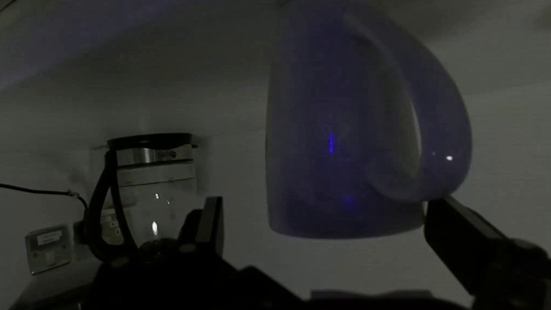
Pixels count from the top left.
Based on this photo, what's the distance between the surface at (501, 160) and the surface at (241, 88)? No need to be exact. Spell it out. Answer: forty-five centimetres
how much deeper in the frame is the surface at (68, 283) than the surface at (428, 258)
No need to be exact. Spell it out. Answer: eleven centimetres
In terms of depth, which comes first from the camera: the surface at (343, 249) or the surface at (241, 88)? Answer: the surface at (241, 88)
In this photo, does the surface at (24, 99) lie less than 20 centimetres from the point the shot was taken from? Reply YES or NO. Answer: NO
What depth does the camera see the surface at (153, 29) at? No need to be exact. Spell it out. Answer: eighteen centimetres
